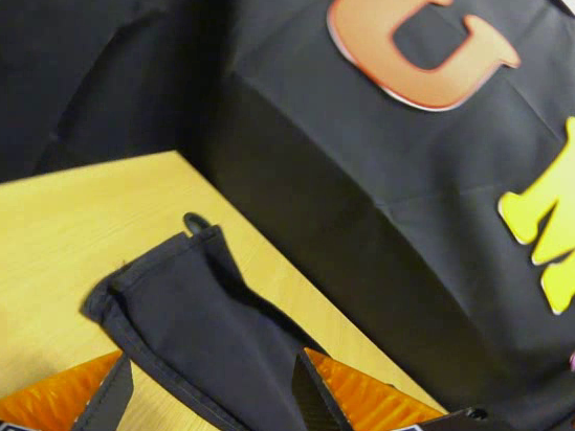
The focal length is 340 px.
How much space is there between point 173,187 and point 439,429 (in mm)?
434

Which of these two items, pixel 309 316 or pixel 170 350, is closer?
pixel 170 350

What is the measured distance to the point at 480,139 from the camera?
45.4 cm

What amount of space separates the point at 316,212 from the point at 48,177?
1.262ft

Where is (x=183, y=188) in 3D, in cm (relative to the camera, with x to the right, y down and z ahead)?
(-14.6, -4.4, 45.8)

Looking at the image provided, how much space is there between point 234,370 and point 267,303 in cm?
10.4

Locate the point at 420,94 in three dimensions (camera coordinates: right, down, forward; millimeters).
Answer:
(207, -204, 449)

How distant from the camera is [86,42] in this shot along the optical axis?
1.372ft

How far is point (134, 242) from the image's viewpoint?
0.290 meters

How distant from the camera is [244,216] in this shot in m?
0.561

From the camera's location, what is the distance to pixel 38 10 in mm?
311

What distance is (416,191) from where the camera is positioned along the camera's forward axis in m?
0.492

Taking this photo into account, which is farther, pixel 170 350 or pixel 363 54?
pixel 363 54

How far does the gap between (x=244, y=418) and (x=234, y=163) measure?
42.4 cm

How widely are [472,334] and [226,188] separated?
54.8 centimetres

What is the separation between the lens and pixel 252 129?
500mm

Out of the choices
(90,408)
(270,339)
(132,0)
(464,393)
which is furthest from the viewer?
(464,393)

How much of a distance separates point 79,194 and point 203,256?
0.146 metres

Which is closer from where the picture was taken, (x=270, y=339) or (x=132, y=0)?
(x=270, y=339)

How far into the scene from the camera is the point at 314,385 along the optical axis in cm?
11.1

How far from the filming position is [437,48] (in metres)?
0.421

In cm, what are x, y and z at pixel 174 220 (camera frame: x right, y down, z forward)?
(-13.2, 0.6, 37.7)

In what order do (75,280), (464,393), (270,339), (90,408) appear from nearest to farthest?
(90,408), (75,280), (270,339), (464,393)
